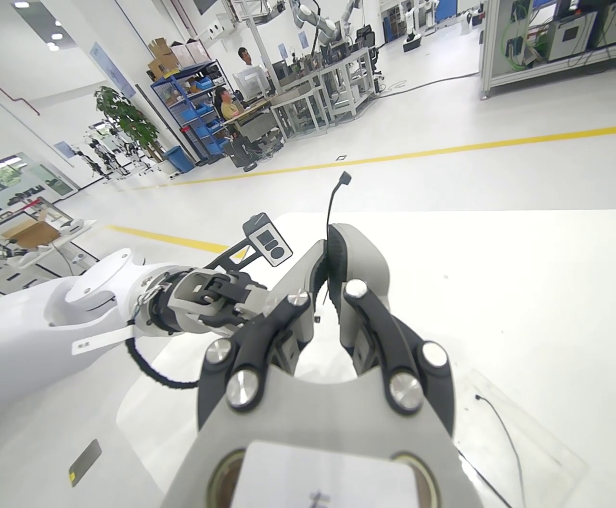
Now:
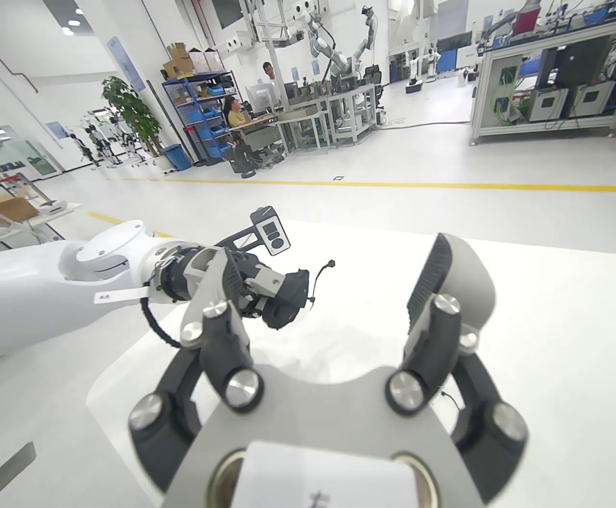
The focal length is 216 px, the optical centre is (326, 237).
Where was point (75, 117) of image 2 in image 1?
[78, 134]
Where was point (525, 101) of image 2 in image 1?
[542, 37]
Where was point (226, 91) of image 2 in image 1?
[215, 82]
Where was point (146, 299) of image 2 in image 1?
[132, 340]
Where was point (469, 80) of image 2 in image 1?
[475, 23]
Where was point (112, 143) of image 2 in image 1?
[117, 155]
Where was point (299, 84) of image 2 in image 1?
[288, 62]
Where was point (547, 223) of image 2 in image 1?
[576, 176]
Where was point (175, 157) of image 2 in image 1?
[178, 160]
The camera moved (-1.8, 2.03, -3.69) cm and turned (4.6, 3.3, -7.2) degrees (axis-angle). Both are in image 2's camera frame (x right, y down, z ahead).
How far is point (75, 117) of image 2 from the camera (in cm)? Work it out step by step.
Match in image 1: (78, 134)
Lens distortion: small
Corrected for the turn = (78, 134) rotated by (-4.6, -3.3, 7.2) degrees = (73, 117)
Disparity in x = 73 − 75 = -2 px, too small to triangulate
Depth by eye ≈ 464.0 cm
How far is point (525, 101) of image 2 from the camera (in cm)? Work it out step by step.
Match in image 1: (542, 37)
Lens distortion: small
Corrected for the turn = (542, 37) rotated by (-4.6, -3.3, 7.2) degrees = (526, 100)
Disparity in x = 526 − 525 = 1 px, too small to triangulate
Depth by eye ≈ 241.3 cm
